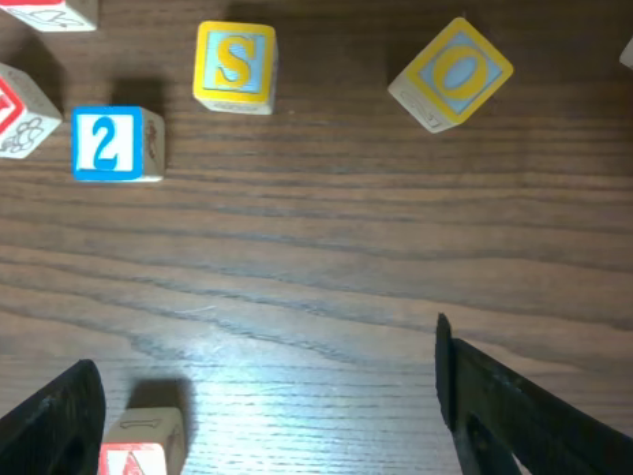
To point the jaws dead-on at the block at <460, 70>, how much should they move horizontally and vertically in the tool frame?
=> 75 millimetres right; 56 millimetres up
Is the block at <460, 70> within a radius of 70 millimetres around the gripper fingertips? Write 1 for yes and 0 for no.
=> 0
